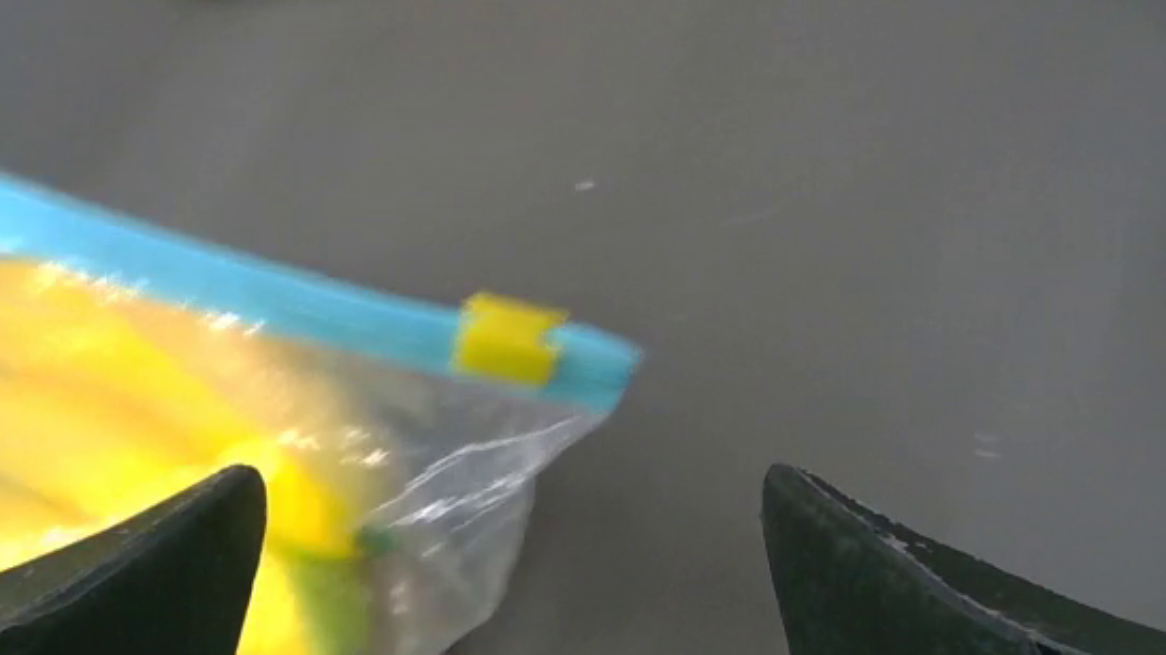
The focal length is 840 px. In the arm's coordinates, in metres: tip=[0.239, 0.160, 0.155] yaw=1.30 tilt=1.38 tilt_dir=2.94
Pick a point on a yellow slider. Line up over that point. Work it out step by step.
Yellow slider: pixel (508, 338)
Going straight down, the gripper lands at: (676, 629)
Error right in the picture ≈ 0.020 m, after correcting for the viewing angle (in raw pixels, the point is left of the landing spot)
Error up in the picture ≈ -0.002 m
Picture right, in the arm's axes = (cos(yaw), sin(yaw)) = (cos(1.30), sin(1.30)) = (0.267, 0.964)
Picture up, in the arm's axes = (-sin(yaw), cos(yaw)) = (-0.964, 0.267)
Move = error right × picture right + error up × picture up = 0.020 × (0.267, 0.964) + (-0.002) × (-0.964, 0.267) = (0.007, 0.019) m
Target = tip + move = (0.239, 0.160) + (0.007, 0.019) = (0.246, 0.179) m
Length of the move = √(0.007² + 0.019²) = 0.02025 m
Lined up before moving (within 0.02 m)? 0.02025 ≥ 0.02, so no
